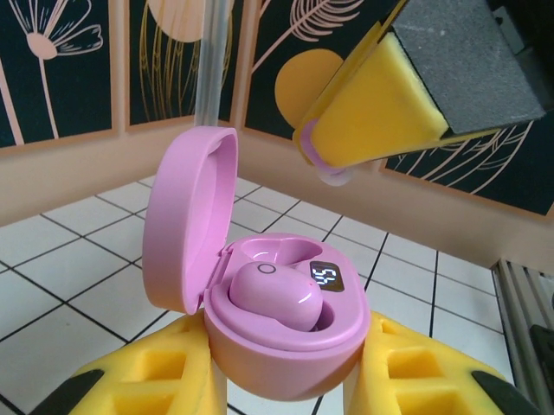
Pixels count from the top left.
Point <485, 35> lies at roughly 0.10 meters from the camera.
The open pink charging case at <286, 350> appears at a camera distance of 0.07 meters.
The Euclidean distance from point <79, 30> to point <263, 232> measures 0.43 meters.
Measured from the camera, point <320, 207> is 0.76 meters away.
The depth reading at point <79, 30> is 0.52 meters.
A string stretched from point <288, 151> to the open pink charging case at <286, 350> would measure 0.76 meters.
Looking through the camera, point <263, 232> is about 0.62 meters away.
